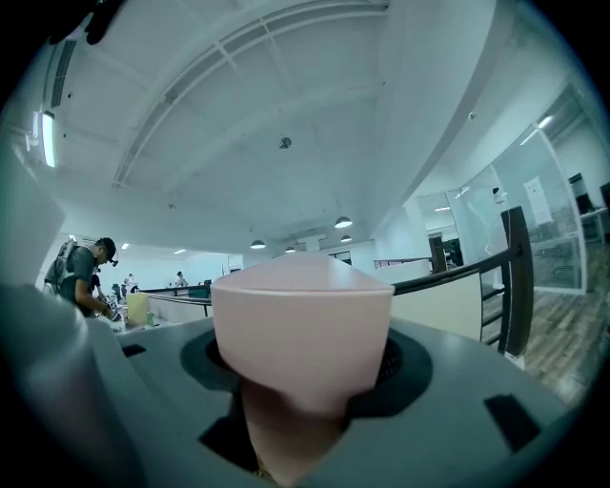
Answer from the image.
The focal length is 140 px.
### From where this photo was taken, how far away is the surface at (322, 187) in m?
4.20m.

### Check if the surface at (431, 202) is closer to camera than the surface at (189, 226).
Yes.

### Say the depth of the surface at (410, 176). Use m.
1.78m.

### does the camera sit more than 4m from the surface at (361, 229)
Yes.

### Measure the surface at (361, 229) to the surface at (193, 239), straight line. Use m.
7.10m.

